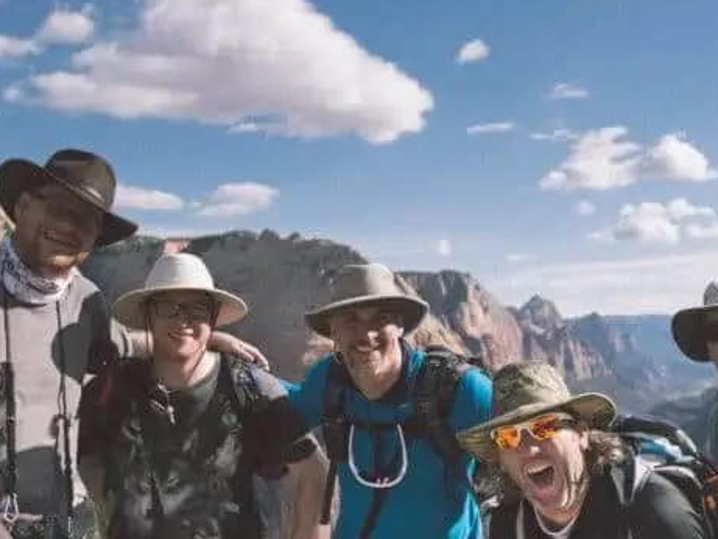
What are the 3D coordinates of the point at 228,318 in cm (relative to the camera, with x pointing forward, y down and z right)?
(415, 22, -55)

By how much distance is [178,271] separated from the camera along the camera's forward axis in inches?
155

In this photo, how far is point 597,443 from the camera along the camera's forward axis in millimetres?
3206

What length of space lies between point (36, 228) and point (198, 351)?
2.65 feet

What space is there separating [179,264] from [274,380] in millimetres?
677

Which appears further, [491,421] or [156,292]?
[156,292]

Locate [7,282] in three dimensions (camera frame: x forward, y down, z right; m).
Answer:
(3.55, 0.06, -1.25)

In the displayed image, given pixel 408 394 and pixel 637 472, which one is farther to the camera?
pixel 408 394

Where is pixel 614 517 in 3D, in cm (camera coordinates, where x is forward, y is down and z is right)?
(315, 85, 88)

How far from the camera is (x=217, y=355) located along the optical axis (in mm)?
4136

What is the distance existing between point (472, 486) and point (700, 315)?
119 centimetres

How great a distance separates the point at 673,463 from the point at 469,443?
2.46ft

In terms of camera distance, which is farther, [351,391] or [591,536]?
[351,391]

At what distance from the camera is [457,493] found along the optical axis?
159 inches

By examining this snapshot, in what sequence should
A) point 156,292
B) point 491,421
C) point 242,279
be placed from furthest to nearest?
1. point 242,279
2. point 156,292
3. point 491,421

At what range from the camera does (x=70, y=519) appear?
3551 millimetres

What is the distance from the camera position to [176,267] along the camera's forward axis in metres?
3.95

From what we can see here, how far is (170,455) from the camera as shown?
3.92m

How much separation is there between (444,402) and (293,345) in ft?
181

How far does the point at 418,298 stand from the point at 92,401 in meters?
1.52

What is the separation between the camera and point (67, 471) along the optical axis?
11.6 feet

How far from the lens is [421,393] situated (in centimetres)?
411

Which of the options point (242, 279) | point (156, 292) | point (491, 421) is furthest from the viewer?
point (242, 279)
